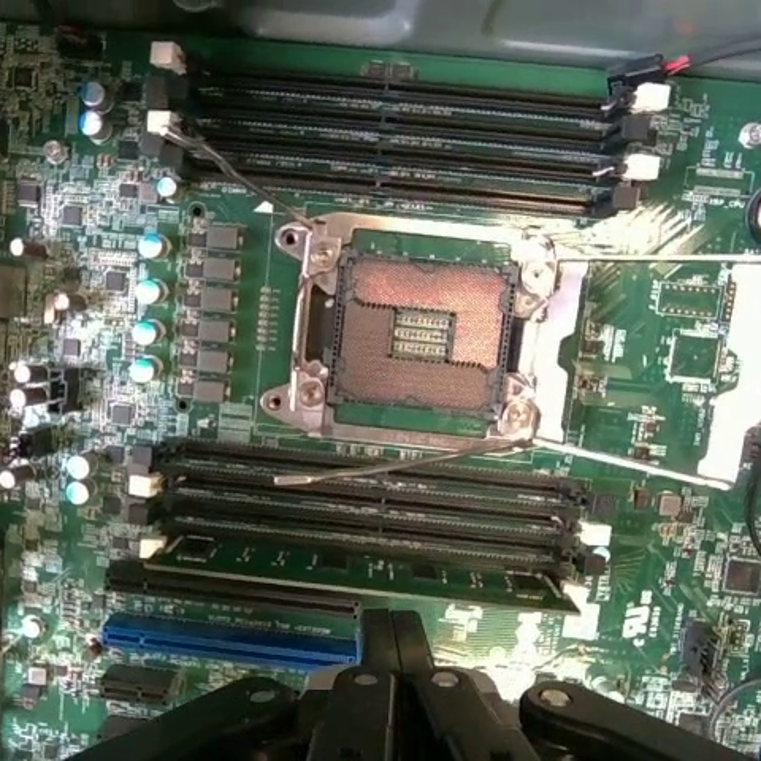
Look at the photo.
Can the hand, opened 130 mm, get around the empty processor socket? yes
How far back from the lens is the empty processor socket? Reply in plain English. Around 212 mm.
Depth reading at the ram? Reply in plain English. Estimated at 213 mm.
